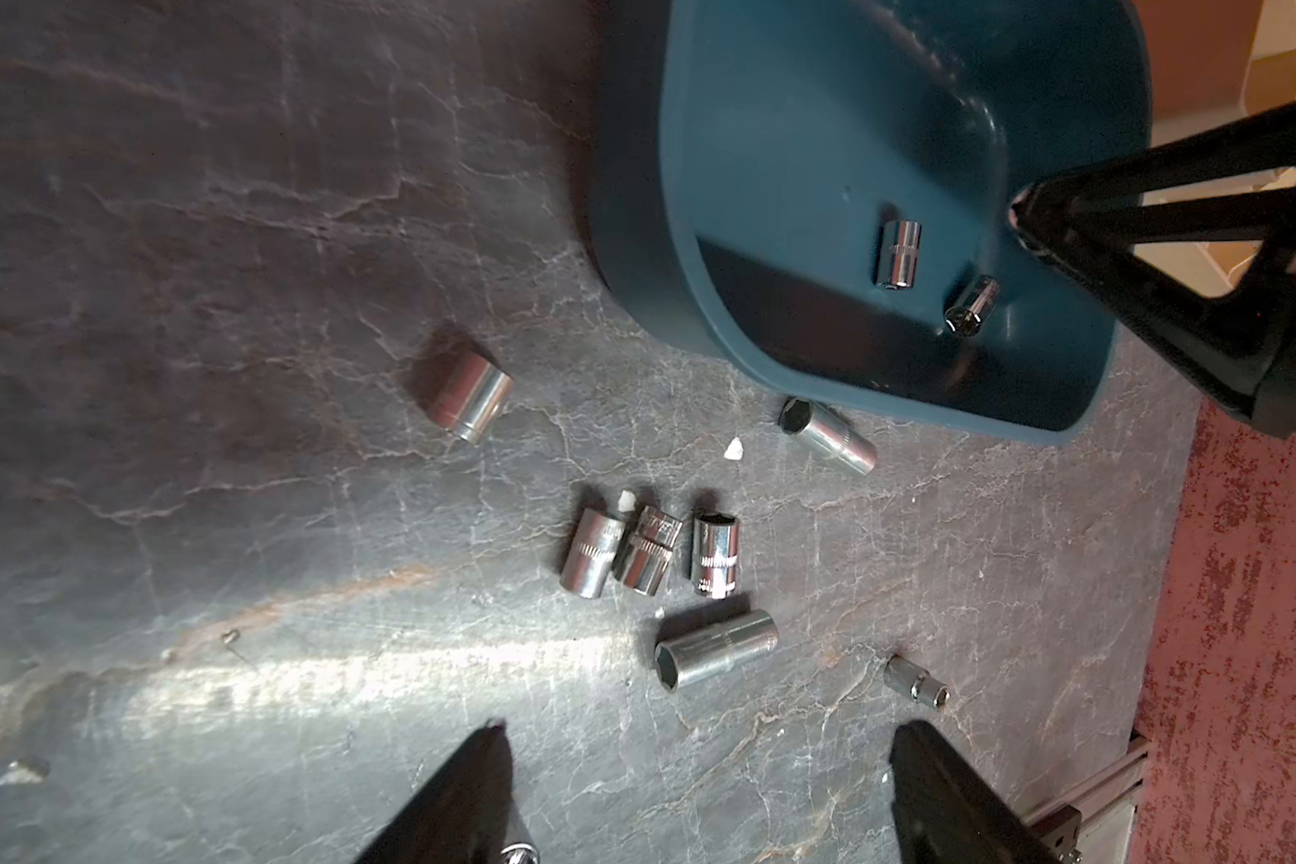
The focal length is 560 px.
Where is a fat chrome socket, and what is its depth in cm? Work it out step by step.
Position in the image: (716, 531)
Edge pixels: (714, 513), (714, 598)
Size in pixels = 598 − 513 = 85 px
Actual size ≈ 2.9 cm
Depth = focal length × actual size ÷ size in pixels = 560 × 2.9 ÷ 85 = 19.1 cm
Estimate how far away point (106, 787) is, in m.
0.122
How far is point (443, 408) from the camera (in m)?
0.141
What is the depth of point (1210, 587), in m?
0.595
